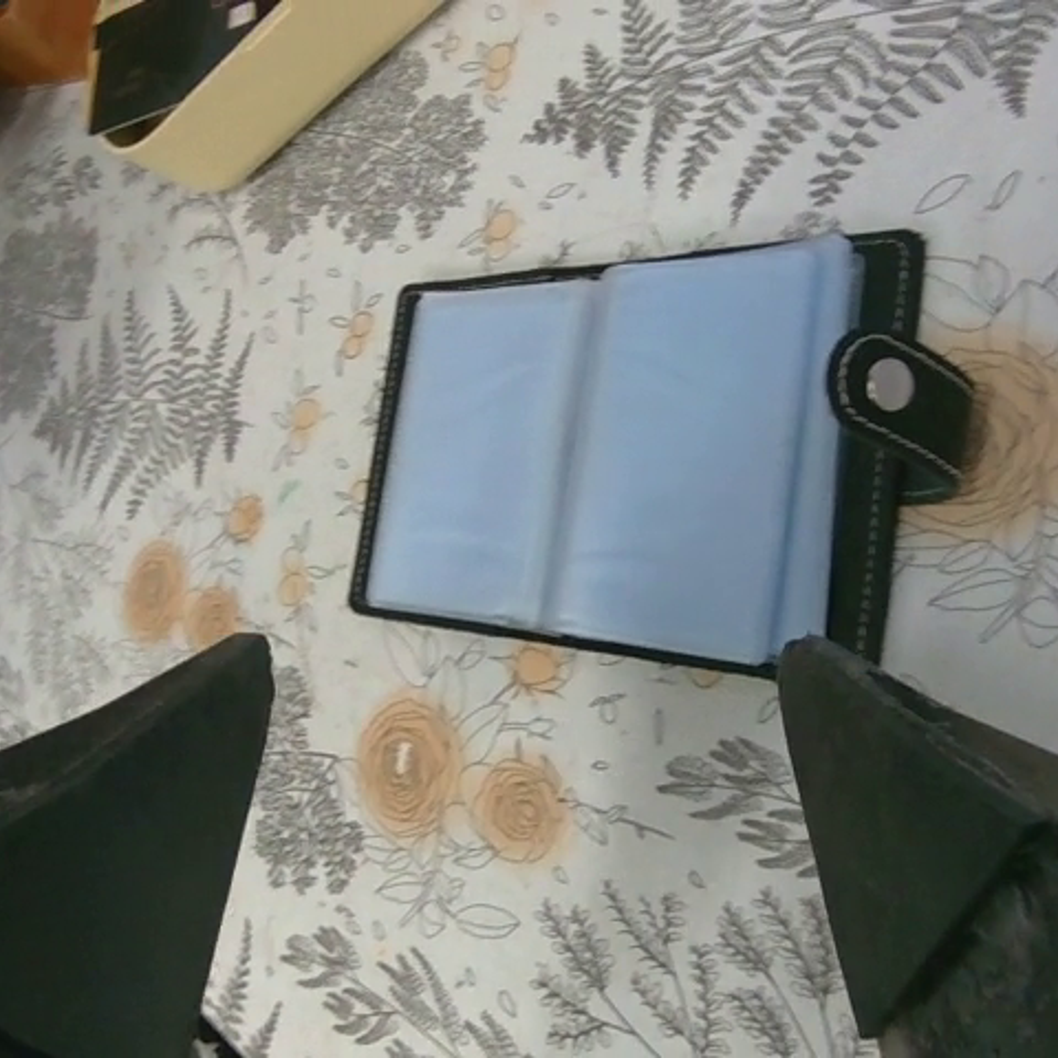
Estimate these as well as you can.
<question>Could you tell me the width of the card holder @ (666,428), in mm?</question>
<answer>About 99 mm, judging by the image.</answer>
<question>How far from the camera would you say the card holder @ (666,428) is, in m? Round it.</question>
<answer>Roughly 0.23 m from the viewpoint.</answer>
